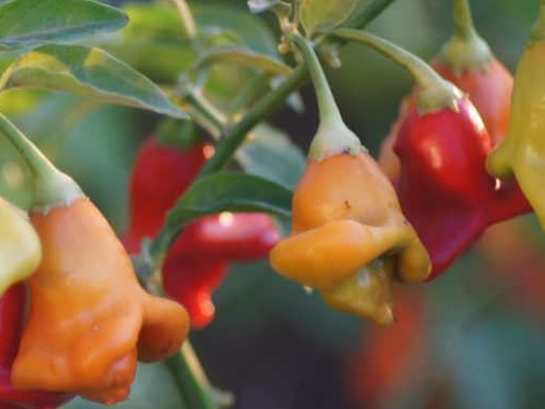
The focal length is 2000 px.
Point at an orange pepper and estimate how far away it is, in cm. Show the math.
Location: (89, 311)
Endpoints: (71, 202), (107, 404)
Size in the image = sqrt((107 - 71)^2 + (404 - 202)^2) = 205 px
Actual size ≈ 5.0 cm
Distance = focal length * actual size / size in the image = 2000 * 5.0 / 205 = 48.8 cm
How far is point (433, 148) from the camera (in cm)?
52.2
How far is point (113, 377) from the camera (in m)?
0.481
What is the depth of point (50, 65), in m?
0.516
